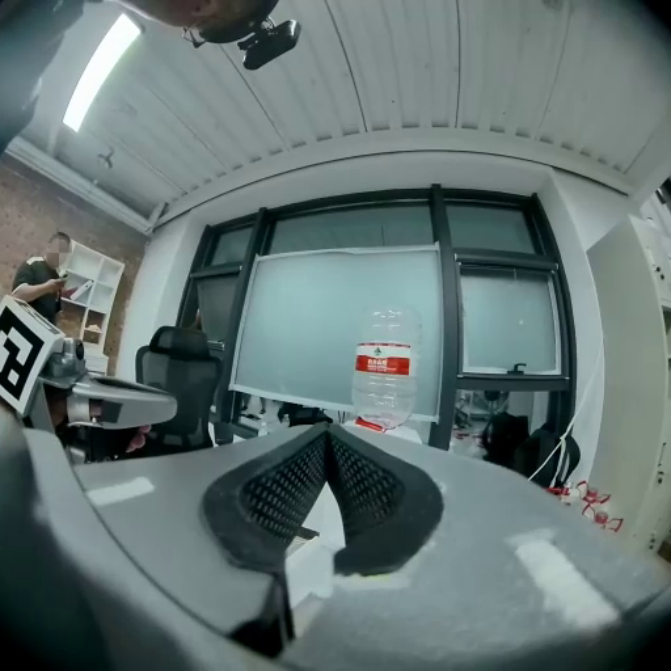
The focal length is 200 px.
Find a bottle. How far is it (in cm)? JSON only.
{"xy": [384, 392], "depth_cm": 60.6}
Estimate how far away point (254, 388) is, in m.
1.497
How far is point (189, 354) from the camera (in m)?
1.005
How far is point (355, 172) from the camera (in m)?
1.295
